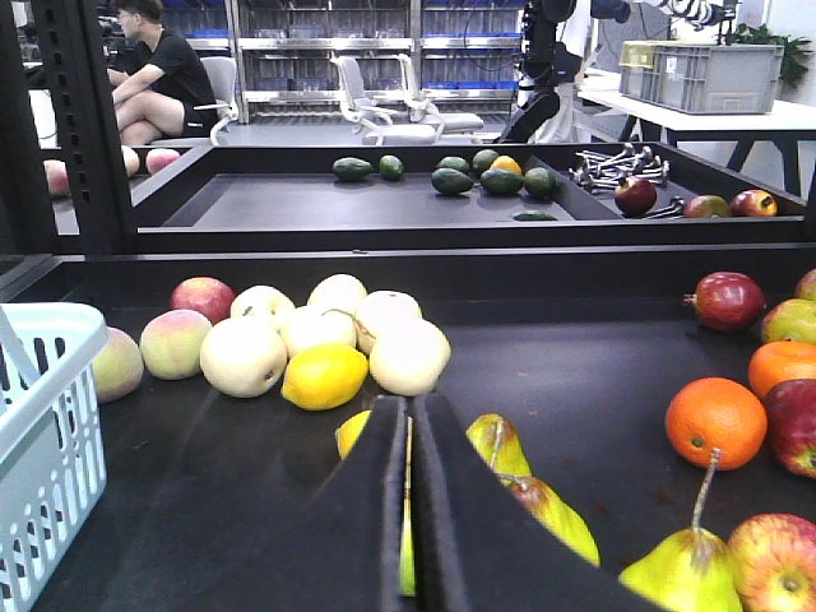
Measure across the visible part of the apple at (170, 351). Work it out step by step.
Real size: about 7.8 cm
Opposite edges: (163, 378), (182, 309)
Size in pixels = sqrt((182 - 163)^2 + (378 - 309)^2) = 72 px
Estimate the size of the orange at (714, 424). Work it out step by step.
Real size: about 7.9 cm
Opposite edges: (695, 464), (736, 382)
Size in pixels = sqrt((736 - 695)^2 + (464 - 382)^2) = 92 px
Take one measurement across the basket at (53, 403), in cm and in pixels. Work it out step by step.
Real size: about 19.6 cm
Opposite edges: (53, 304), (53, 571)
Size in pixels = 571 - 304 = 267 px
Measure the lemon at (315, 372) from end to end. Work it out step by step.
Real size: about 7.3 cm
Opposite edges: (290, 359), (355, 392)
Size in pixels = sqrt((355 - 290)^2 + (392 - 359)^2) = 73 px
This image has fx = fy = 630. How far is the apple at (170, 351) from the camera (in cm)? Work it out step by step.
Distance = focal length * real size / size in pixels = 630 * 7.8 / 72 = 68.2 cm
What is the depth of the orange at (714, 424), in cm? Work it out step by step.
Distance = focal length * real size / size in pixels = 630 * 7.9 / 92 = 54.1 cm
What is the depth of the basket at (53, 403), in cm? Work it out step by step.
Distance = focal length * real size / size in pixels = 630 * 19.6 / 267 = 46.2 cm
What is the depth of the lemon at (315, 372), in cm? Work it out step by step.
Distance = focal length * real size / size in pixels = 630 * 7.3 / 73 = 63.0 cm
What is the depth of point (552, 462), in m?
0.560
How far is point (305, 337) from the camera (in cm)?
67.1
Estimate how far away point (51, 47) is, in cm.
77.9
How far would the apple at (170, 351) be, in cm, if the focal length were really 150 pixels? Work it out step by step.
Distance = focal length * real size / size in pixels = 150 * 7.8 / 72 = 16.2 cm
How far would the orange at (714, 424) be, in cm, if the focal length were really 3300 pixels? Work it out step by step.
Distance = focal length * real size / size in pixels = 3300 * 7.9 / 92 = 283.4 cm
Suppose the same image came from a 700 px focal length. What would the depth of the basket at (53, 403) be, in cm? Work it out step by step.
Distance = focal length * real size / size in pixels = 700 * 19.6 / 267 = 51.4 cm
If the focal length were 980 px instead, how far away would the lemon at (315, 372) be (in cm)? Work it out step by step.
Distance = focal length * real size / size in pixels = 980 * 7.3 / 73 = 98.0 cm
